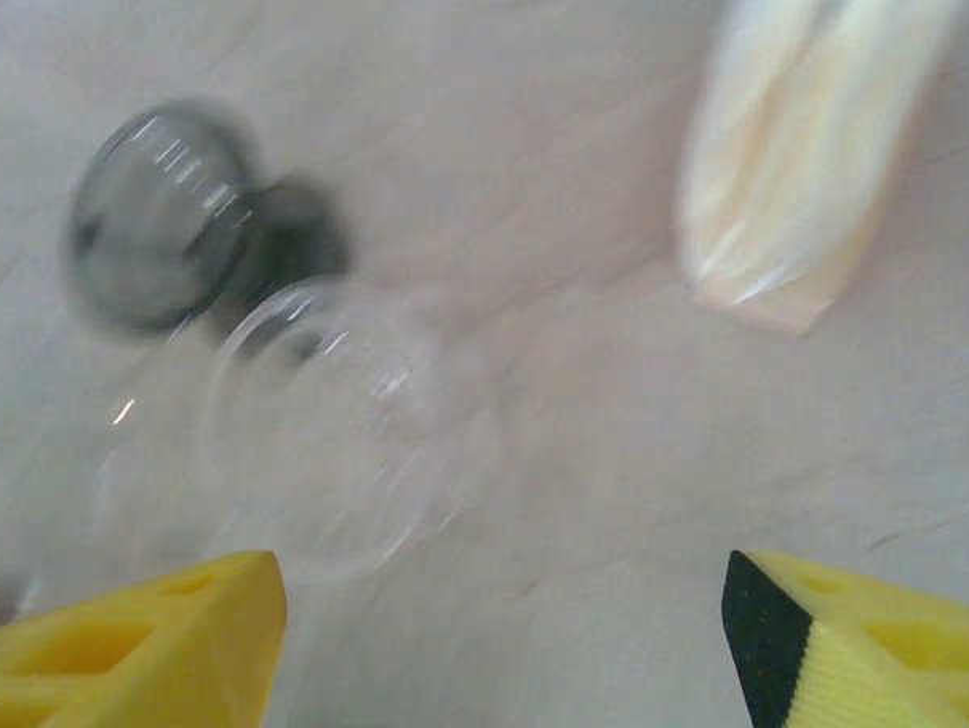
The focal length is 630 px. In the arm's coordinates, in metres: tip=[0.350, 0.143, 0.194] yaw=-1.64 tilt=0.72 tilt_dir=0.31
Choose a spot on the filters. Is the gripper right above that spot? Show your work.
Filters: pixel (806, 136)
Where the gripper would land: (642, 512)
Offset right in the image ≈ 0.064 m
Offset up in the image ≈ 0.113 m
Image right, in the arm's axes = (cos(yaw), sin(yaw)) = (cos(-1.64), sin(-1.64)) = (-0.069, -0.998)
Image up, in the arm's axes = (-sin(yaw), cos(yaw)) = (0.998, -0.069)
Move = offset right * image right + offset up * image up = 0.064 * (-0.069, -0.998) + 0.113 * (0.998, -0.069) = (0.108, -0.072) m
New position = tip + move = (0.350, 0.143) + (0.108, -0.072) = (0.458, 0.071) m
Length of the move = sqrt(0.108^2 + (-0.072)^2) = 0.130 m
Lined up (within 0.02 m)? 0.130 >= 0.02, so no
